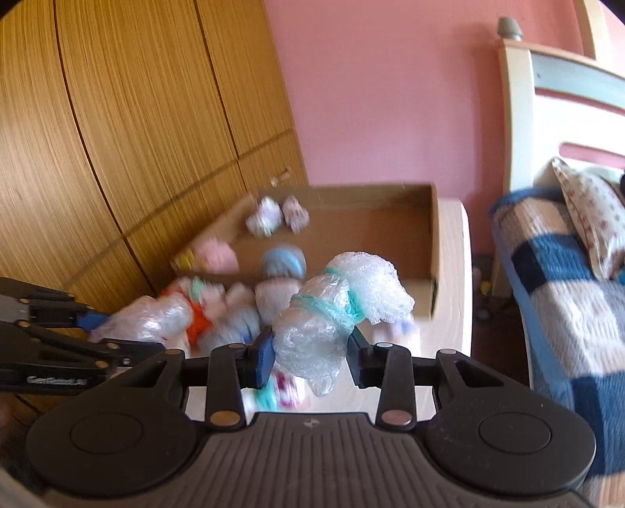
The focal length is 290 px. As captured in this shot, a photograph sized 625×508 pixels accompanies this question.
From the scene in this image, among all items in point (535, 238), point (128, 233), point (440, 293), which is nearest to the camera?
point (440, 293)

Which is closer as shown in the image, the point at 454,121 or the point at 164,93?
the point at 164,93

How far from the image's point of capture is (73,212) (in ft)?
1.018

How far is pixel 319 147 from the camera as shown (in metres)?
0.833

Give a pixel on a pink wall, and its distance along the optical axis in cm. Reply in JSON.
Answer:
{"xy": [391, 98], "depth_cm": 65.7}

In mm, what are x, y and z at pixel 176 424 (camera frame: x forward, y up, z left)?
(51, -34, 29)

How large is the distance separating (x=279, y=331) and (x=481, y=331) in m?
0.828

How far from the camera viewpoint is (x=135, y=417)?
50 millimetres

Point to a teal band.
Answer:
[353,306]

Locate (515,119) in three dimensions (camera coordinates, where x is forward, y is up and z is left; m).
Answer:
(0.480, 0.340, -0.463)

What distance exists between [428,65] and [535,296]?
59.1 cm

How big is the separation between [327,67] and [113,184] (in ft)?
2.037

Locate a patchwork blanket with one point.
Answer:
(566,293)

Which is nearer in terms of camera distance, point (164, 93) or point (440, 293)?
point (440, 293)

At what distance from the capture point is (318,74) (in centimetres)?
67.9

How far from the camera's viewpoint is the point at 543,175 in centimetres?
52.9

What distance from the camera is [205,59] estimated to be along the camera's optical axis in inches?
18.44

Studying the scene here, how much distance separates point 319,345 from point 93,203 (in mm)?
420

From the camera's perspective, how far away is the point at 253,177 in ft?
2.262

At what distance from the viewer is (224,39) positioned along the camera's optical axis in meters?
0.499
